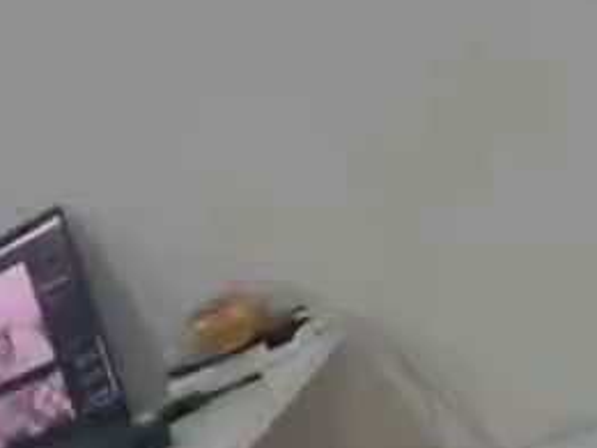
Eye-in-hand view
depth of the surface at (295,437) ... 87.8 centimetres
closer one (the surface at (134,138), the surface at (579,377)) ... the surface at (579,377)
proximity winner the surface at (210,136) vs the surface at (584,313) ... the surface at (584,313)
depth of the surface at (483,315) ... 75.8 centimetres
